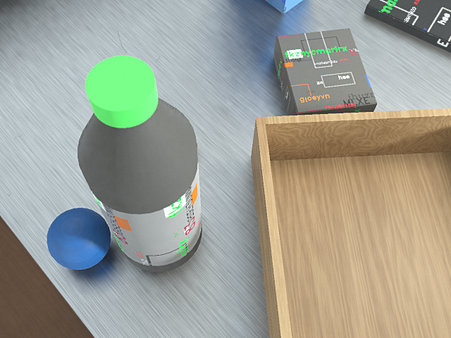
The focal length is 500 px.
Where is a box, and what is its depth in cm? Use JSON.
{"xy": [322, 74], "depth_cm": 41.1}
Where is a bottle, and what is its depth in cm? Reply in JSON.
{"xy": [141, 165], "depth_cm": 24.0}
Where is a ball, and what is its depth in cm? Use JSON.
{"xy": [78, 239], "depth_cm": 32.9}
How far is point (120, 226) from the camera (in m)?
0.290
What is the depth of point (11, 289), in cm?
122.5
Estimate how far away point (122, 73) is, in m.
0.220
